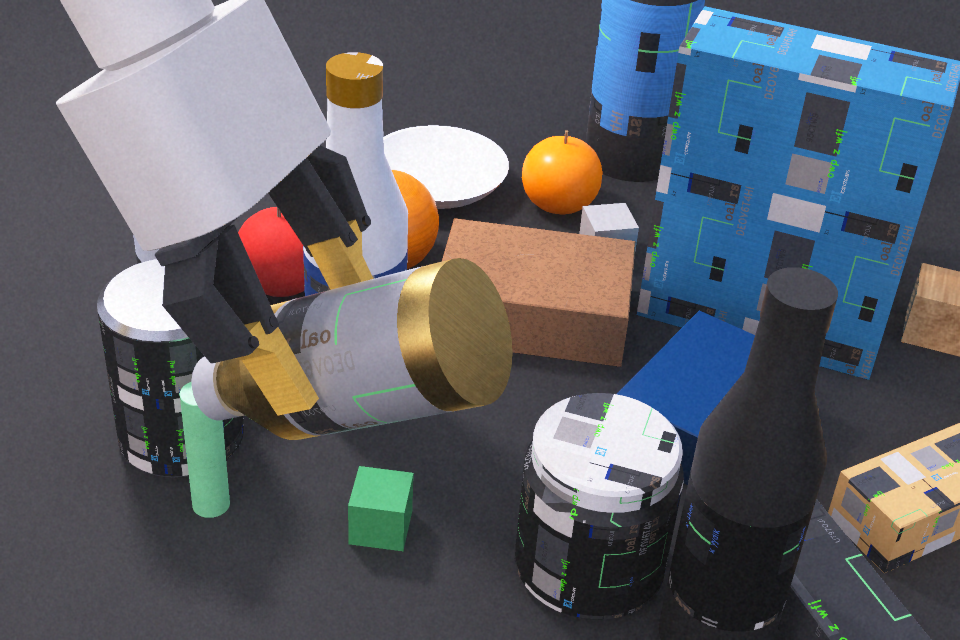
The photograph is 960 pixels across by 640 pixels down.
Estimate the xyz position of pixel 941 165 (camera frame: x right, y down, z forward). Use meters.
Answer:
(0.380, -0.127, 1.109)

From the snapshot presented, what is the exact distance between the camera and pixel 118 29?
491 millimetres

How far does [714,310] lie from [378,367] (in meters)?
0.425

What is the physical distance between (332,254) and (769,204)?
358 millimetres

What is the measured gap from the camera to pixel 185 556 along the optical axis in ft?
2.423

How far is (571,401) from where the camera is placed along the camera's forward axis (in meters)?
0.709

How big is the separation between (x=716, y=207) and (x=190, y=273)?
1.447 ft

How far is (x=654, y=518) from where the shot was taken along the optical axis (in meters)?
0.674

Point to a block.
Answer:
(380, 508)

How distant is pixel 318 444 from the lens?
0.813 m

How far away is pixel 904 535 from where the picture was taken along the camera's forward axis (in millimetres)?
739

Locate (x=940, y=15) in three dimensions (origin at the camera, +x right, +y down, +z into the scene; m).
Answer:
(0.457, -0.302, 1.336)

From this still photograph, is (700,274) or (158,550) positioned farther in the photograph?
(700,274)

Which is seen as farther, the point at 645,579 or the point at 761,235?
the point at 761,235

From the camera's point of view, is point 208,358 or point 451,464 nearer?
point 208,358

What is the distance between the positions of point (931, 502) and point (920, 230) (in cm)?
34.2

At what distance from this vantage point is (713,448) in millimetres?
617

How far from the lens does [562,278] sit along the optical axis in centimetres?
88.7

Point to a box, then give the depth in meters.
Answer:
[554,287], 0.879 meters
